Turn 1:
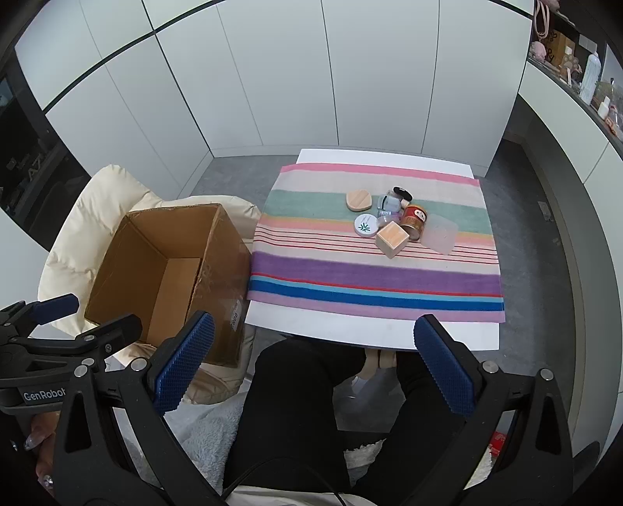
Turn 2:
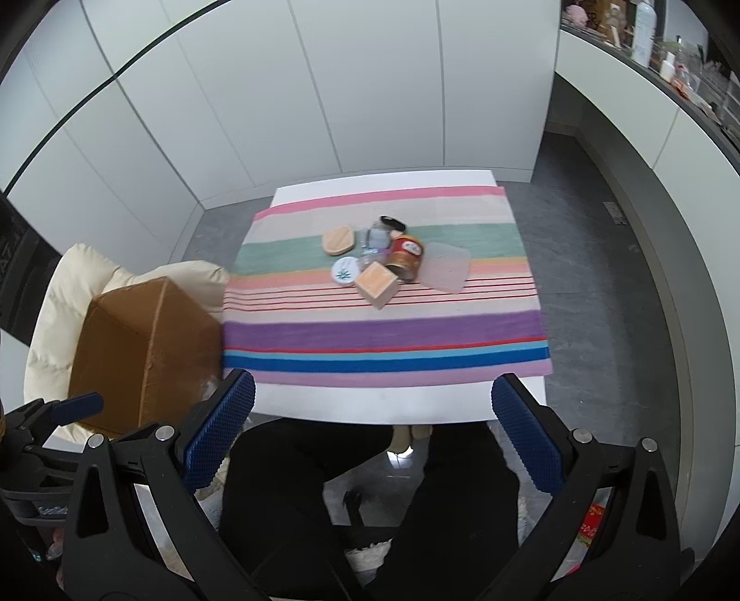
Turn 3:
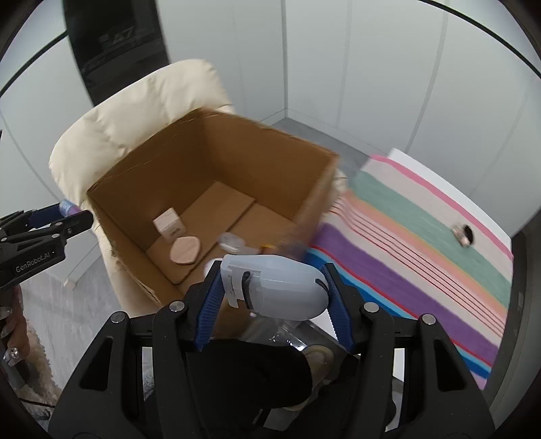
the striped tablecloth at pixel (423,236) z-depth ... 37 cm
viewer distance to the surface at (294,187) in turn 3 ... 37 cm
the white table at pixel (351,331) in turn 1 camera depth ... 44 cm
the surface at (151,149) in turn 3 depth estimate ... 32 cm
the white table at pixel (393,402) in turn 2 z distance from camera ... 40 cm
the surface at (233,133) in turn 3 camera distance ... 37 cm
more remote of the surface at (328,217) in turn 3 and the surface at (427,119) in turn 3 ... the surface at (427,119) in turn 3
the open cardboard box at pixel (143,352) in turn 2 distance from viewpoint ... 55 cm
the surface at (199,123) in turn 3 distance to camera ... 39 cm
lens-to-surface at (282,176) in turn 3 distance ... 37 cm
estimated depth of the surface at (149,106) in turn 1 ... 89 cm
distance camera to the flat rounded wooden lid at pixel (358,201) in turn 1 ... 57 cm
